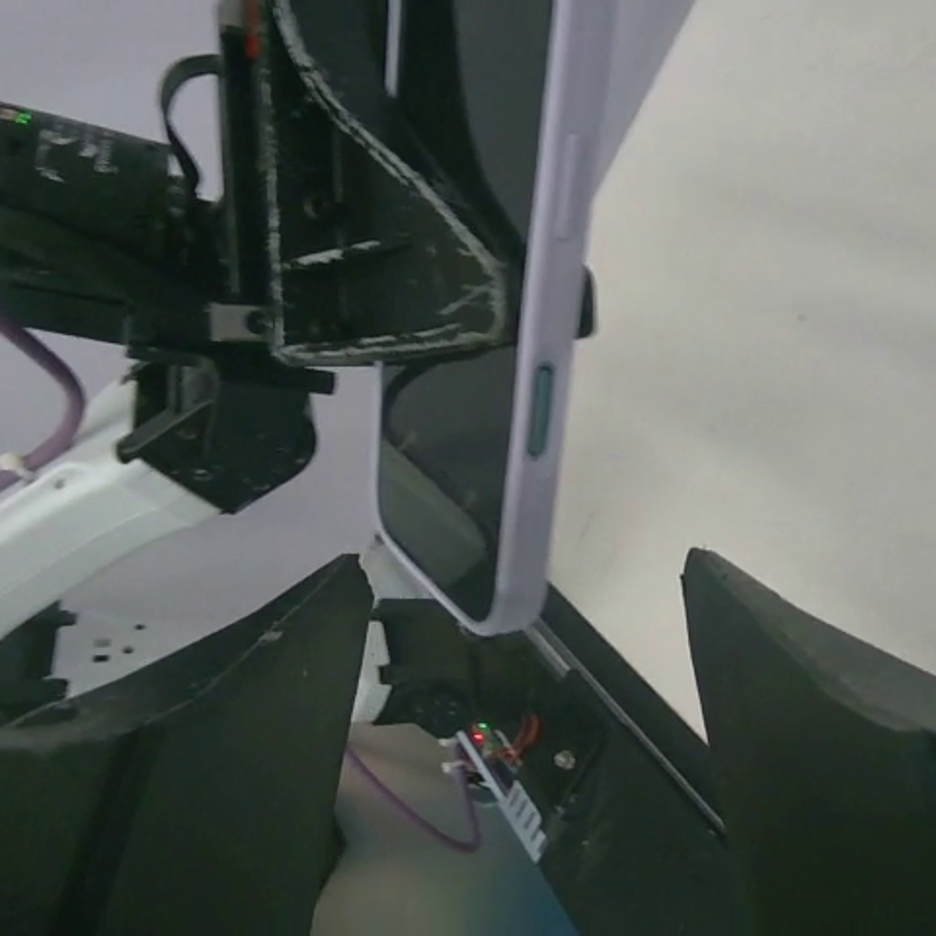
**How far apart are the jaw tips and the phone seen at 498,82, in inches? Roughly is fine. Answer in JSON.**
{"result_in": 4}

